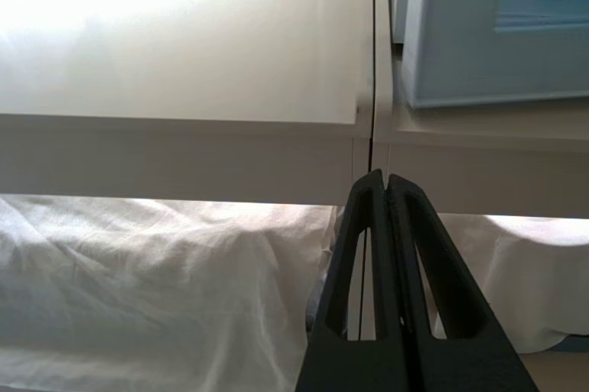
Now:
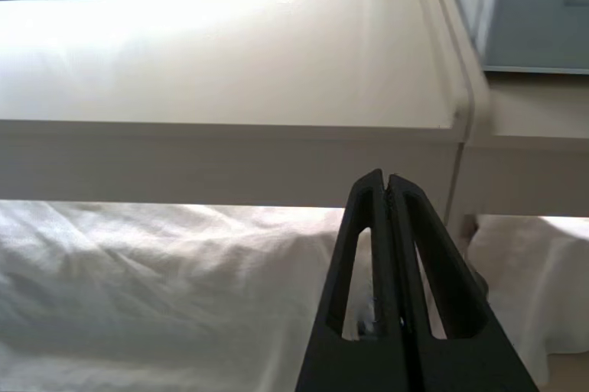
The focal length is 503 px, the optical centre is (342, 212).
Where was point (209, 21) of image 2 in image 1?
[145, 16]
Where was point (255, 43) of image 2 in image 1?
[184, 38]
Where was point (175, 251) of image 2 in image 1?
[123, 245]
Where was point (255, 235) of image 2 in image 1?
[201, 230]
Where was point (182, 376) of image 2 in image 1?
[130, 369]
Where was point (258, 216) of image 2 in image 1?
[206, 211]
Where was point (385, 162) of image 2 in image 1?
[296, 157]
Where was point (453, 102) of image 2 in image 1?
[356, 97]
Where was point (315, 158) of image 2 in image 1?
[226, 152]
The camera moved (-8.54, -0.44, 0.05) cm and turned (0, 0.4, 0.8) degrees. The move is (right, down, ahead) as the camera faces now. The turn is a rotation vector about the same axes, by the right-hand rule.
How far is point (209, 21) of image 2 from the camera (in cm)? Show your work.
Match in image 1: (145, 16)
Lens distortion: small
With the camera's turn undone = (145, 16) rotated by (0, -0.4, -0.8) degrees = (138, 18)
Disparity in x = 138 - 209 = -71 px
Pixels from centre = 138 - 342 = -204 px
Depth = (focal length · move right - pixels from centre · move ahead) / disparity = (503 · (-8.54) - (-204) · 0.05) / (-71) = (-4295.62 - (-10.2)) / (-71) = -4285.42 / (-71) = 60.4 cm
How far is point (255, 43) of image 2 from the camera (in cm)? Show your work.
Match in image 1: (184, 38)
Lens distortion: small
With the camera's turn undone = (184, 38) rotated by (0, -0.4, -0.8) degrees = (178, 40)
Disparity in x = 178 - 255 = -77 px
Pixels from centre = 178 - 342 = -164 px
Depth = (focal length · move right - pixels from centre · move ahead) / disparity = (503 · (-8.54) - (-164) · 0.05) / (-77) = (-4295.62 - (-8.2)) / (-77) = -4287.42 / (-77) = 55.7 cm
